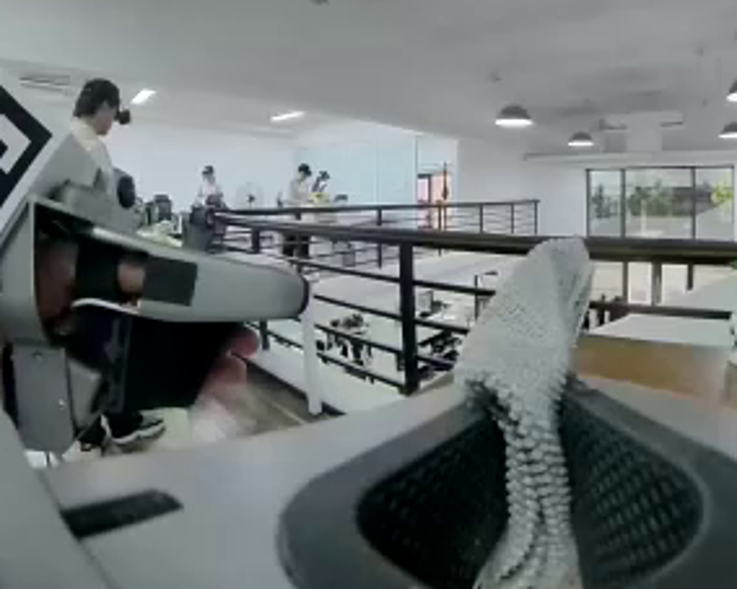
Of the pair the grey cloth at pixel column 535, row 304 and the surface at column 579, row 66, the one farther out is the surface at column 579, row 66.
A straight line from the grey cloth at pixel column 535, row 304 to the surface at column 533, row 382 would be two centimetres long.
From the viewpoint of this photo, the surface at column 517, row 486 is ten centimetres away.
